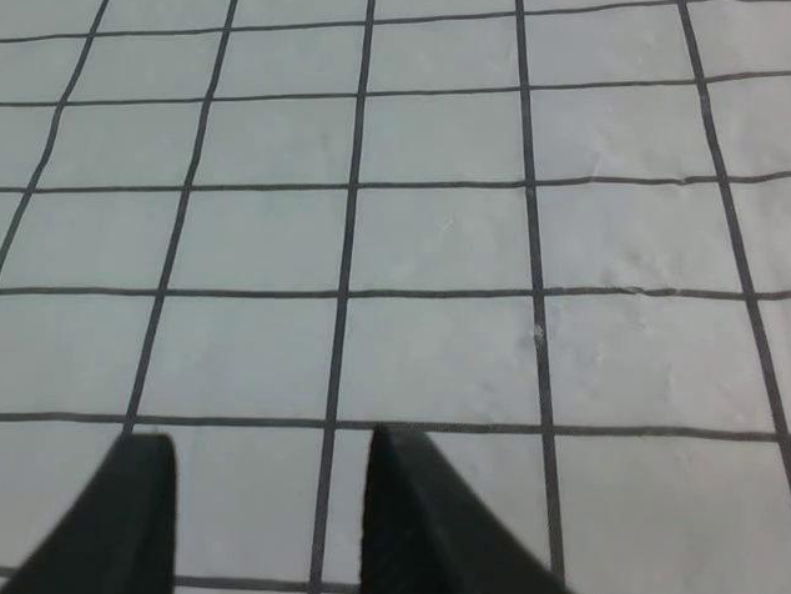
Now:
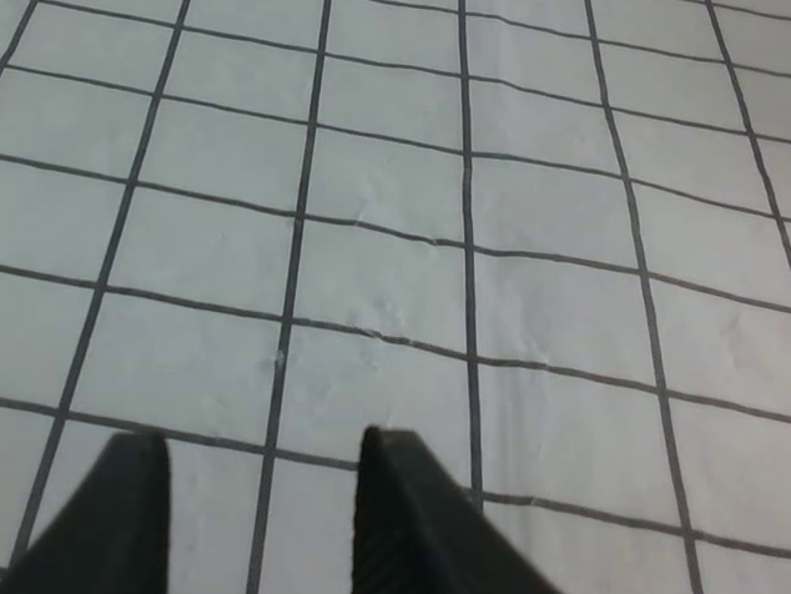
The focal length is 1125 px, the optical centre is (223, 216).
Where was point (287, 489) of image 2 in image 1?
[574, 466]
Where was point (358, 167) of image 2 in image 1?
[583, 121]
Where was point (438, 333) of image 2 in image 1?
[707, 276]
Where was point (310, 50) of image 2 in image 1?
[507, 13]
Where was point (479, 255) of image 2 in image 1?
[736, 185]
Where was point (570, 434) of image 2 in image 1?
out of view
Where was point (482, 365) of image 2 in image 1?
[762, 300]
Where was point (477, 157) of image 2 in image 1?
[712, 83]
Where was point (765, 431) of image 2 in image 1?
out of view
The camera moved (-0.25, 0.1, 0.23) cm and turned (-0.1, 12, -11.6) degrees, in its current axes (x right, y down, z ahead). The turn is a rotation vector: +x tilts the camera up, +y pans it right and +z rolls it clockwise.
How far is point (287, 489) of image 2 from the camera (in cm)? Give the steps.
Match in image 1: (574, 466)
Lens distortion: small
With the camera's turn undone = (574, 466) rotated by (0.1, -12, 11.6) degrees = (275, 495)
Shift in x = 275 - 287 = -12 px
Pixels from centre = 275 - 223 = 52 px
Depth = (focal length · move right - pixels from centre · move ahead) / shift = (1125 · (-0.25) - 52 · 0.23) / (-12) = (-281.25 - 11.96) / (-12) = -293.21 / (-12) = 24.4 cm
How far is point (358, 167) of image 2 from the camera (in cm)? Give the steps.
Match in image 1: (583, 121)
Lens distortion: small
With the camera's turn undone = (583, 121) rotated by (0.1, -12, 11.6) degrees = (349, 171)
Shift in x = 349 - 358 = -9 px, too small to triangulate
Estimated depth ≈ 31.6 cm
